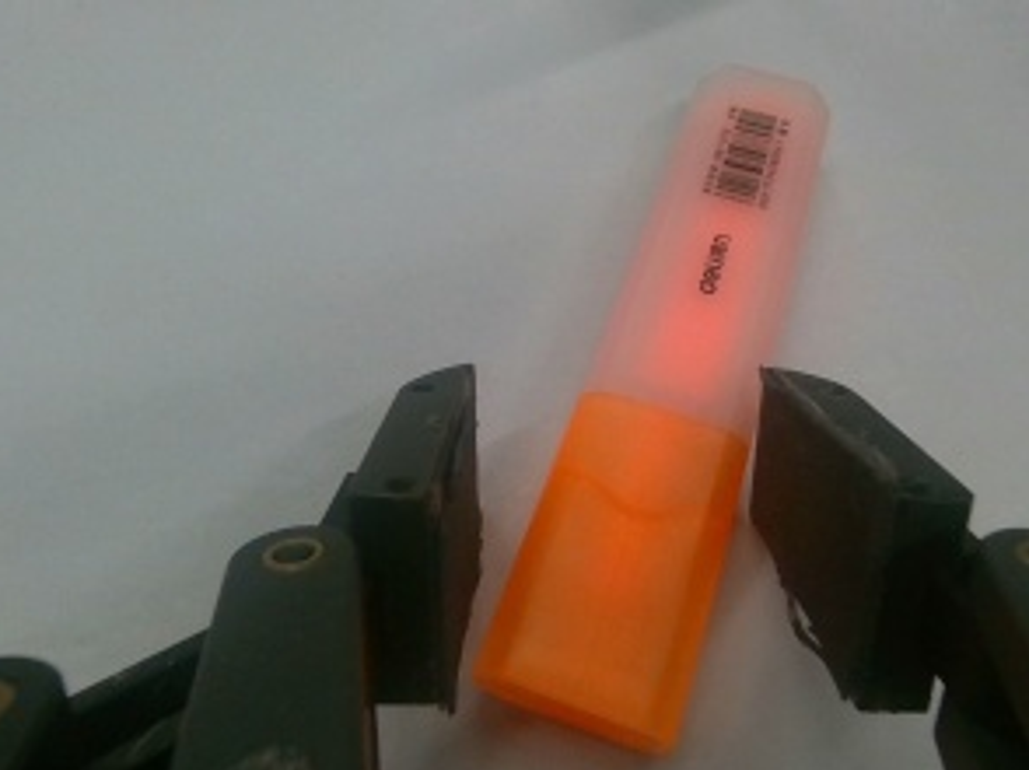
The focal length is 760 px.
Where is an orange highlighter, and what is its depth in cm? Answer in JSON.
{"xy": [589, 645], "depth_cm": 8.4}
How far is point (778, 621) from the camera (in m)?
0.102
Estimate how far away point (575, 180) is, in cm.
14.2
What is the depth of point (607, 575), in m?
0.088
